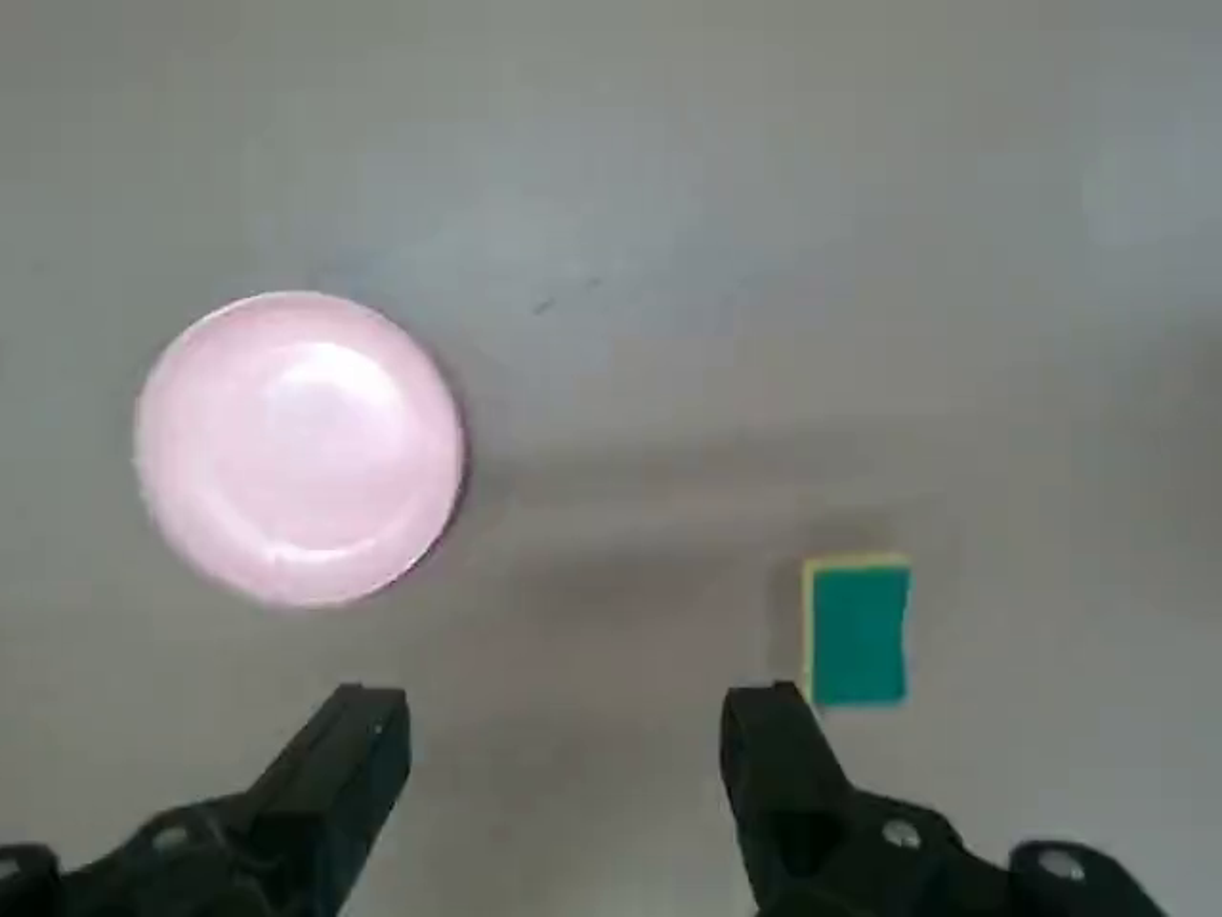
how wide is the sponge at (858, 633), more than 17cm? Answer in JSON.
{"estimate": false}

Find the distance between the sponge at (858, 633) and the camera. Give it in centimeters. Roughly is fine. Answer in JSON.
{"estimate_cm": 50}

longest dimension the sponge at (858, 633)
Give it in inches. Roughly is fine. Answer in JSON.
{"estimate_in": 4}

